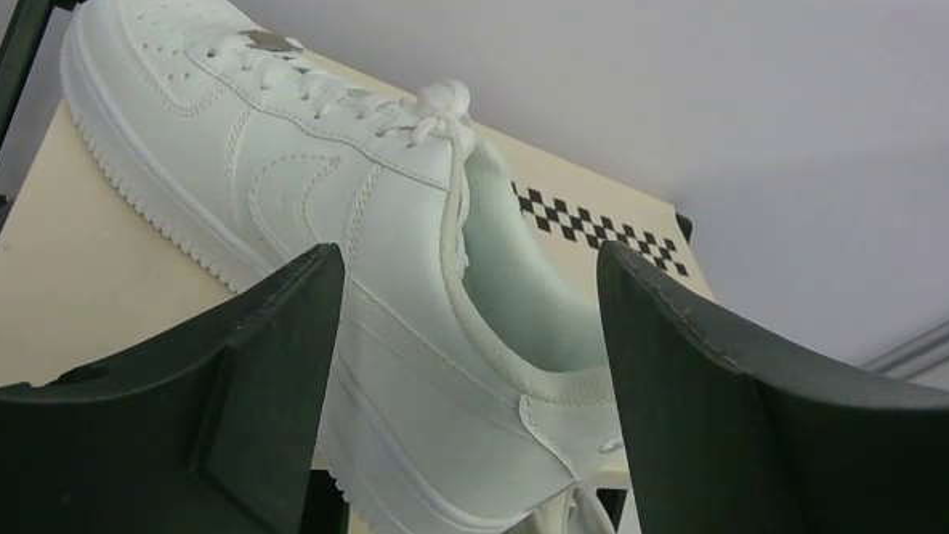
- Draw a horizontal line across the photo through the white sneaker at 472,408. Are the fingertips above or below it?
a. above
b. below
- a
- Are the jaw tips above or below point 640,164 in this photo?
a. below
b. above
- a
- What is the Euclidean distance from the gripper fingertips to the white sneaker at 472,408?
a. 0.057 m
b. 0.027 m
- a
